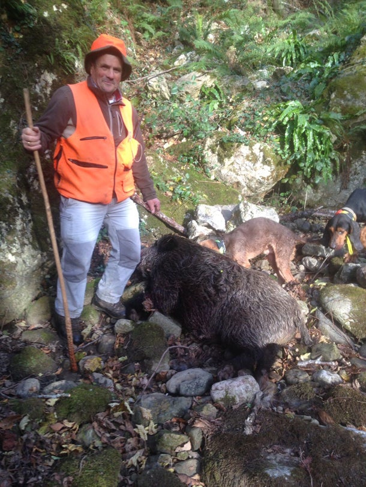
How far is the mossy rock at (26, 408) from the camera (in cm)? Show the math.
Opposite edges: (13, 400), (45, 413)
Real size ~ 30.1 cm
Apparent size = sqrt((45 - 13)**2 + (413 - 400)**2) = 35 px
Focal length ~ 340 px
Depth = focal length * real size / apparent size = 340 * 30.1 / 35 = 292.4 cm
